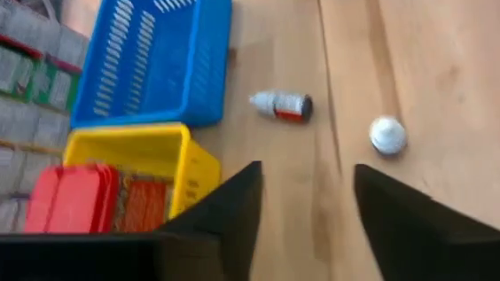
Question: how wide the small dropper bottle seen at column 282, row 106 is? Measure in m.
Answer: 0.019 m.

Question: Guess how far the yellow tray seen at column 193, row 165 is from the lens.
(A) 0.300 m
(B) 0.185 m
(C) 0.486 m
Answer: (B) 0.185 m

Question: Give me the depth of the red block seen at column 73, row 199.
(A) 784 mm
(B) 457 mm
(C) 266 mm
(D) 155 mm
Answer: (D) 155 mm

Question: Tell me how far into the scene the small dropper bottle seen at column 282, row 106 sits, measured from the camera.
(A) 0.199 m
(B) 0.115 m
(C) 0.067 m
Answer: (A) 0.199 m

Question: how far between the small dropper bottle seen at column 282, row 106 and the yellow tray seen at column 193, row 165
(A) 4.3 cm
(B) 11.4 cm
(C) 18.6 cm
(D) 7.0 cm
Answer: (D) 7.0 cm

